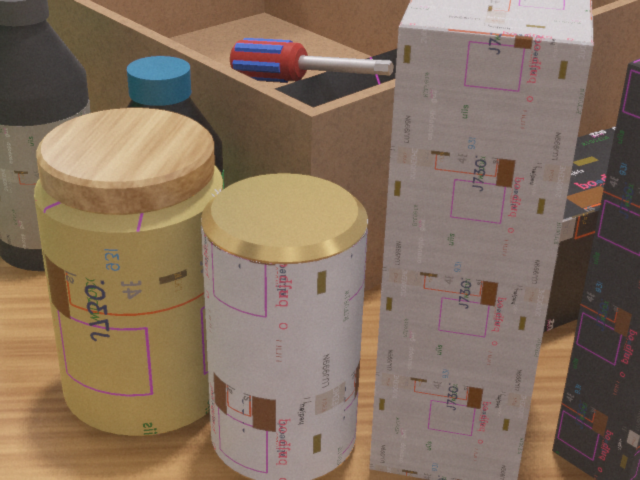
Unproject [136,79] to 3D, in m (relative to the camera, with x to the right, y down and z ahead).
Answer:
(-0.086, -0.075, 0.465)

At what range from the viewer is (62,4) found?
2.032 feet

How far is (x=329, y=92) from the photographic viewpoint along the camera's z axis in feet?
2.212

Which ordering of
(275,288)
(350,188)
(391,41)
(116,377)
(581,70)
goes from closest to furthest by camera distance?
(581,70)
(275,288)
(116,377)
(350,188)
(391,41)

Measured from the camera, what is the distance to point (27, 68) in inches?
20.20

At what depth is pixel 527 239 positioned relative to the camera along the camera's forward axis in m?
0.364

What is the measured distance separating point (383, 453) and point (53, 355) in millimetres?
181

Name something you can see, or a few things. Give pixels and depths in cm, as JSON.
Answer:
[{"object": "jar", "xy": [128, 265], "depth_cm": 39.9}]

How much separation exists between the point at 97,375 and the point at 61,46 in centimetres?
19.3

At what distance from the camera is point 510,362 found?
394 mm

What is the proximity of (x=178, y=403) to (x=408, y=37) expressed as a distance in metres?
0.202

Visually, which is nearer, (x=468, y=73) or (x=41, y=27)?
(x=468, y=73)

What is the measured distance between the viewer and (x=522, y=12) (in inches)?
13.62

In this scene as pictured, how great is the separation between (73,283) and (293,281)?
100 millimetres

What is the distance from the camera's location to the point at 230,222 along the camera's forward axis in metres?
0.382

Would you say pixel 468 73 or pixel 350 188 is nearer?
pixel 468 73

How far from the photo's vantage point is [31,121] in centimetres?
52.0

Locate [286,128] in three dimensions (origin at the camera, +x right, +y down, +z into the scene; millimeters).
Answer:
(-16, -55, 489)
